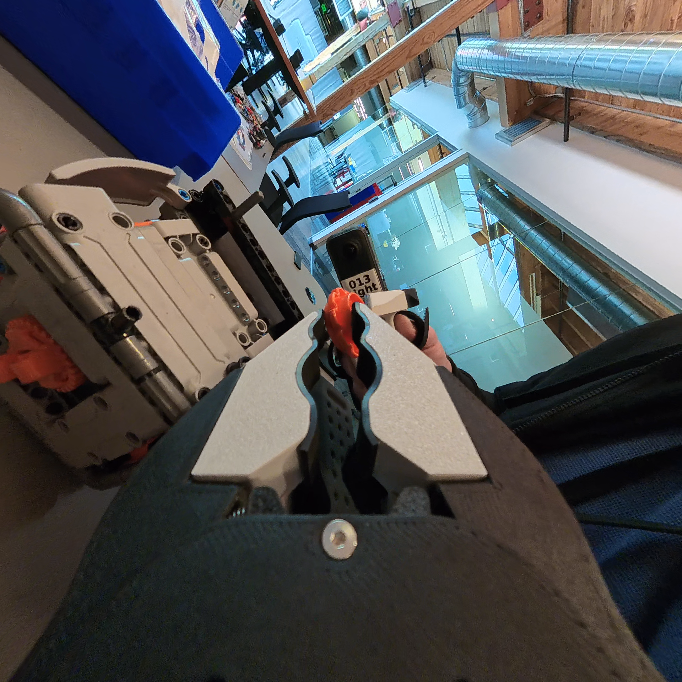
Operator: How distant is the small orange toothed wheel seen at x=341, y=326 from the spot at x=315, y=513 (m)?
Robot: Roughly 0.216 m.
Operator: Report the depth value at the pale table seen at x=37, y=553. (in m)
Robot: Roughly 0.116 m.
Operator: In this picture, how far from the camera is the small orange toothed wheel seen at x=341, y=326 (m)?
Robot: Roughly 0.140 m.
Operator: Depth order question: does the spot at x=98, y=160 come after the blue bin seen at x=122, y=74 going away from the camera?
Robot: No.
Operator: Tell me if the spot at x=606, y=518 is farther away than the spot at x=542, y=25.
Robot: No.
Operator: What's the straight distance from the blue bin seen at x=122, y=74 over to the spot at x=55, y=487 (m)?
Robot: Roughly 0.276 m.
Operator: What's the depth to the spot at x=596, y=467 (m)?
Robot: Roughly 0.245 m.
